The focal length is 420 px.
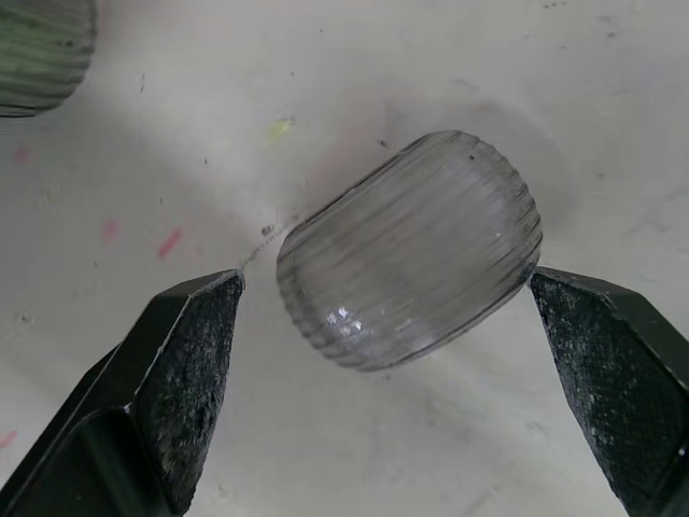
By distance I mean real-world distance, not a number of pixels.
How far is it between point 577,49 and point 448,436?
0.111m

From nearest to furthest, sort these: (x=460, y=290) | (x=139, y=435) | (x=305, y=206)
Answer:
(x=139, y=435), (x=460, y=290), (x=305, y=206)

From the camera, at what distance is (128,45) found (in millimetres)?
121

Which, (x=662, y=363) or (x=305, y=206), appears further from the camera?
(x=305, y=206)

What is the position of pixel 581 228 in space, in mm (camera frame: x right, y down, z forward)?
(61, -7, 108)

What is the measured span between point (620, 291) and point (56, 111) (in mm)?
157

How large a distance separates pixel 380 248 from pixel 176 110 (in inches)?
2.99

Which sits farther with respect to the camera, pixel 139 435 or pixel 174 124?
pixel 174 124

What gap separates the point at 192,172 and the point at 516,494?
0.137 metres

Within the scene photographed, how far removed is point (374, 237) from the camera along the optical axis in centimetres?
9.3

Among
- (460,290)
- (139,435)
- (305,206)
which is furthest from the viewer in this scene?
(305,206)

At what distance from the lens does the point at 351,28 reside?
11.0 cm

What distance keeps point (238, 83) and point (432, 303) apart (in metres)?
0.081

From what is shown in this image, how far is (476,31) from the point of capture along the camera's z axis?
105 millimetres

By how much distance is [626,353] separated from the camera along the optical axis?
0.067m

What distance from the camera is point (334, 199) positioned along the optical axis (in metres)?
0.118

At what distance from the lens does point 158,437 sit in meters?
0.061

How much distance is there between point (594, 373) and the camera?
0.076 m

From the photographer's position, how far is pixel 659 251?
107mm

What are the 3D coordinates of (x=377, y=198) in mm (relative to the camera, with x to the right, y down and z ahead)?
(7, -13, 95)

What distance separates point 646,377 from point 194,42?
130mm

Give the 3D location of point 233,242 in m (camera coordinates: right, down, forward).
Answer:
(-0.033, -0.004, 0.126)

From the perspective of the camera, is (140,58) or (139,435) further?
(140,58)
